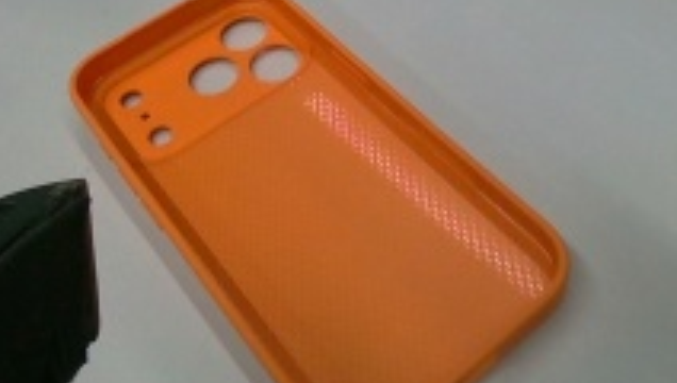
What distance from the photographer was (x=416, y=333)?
172 mm

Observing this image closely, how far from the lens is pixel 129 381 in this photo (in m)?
0.179

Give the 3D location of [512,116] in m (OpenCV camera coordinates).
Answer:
(0.052, -0.023, 0.205)

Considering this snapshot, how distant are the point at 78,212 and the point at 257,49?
0.160 metres

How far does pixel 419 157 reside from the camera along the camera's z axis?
0.200 meters

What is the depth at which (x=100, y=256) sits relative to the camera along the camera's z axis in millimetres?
201

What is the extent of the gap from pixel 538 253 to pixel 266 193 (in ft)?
0.254

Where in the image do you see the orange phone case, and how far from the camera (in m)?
(327, 231), 0.192 m

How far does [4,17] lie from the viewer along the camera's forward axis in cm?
26.9

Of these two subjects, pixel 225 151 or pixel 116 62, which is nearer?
pixel 225 151

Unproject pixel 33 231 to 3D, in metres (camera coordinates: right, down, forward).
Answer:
(-0.033, 0.004, 0.076)

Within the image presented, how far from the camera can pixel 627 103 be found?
20.0 cm

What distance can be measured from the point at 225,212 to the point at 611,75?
0.123m

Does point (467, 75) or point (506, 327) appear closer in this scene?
point (506, 327)

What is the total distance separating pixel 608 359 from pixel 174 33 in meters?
0.172

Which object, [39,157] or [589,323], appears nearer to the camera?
[589,323]

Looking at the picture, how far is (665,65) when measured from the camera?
0.206m

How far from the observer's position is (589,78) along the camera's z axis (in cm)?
20.8
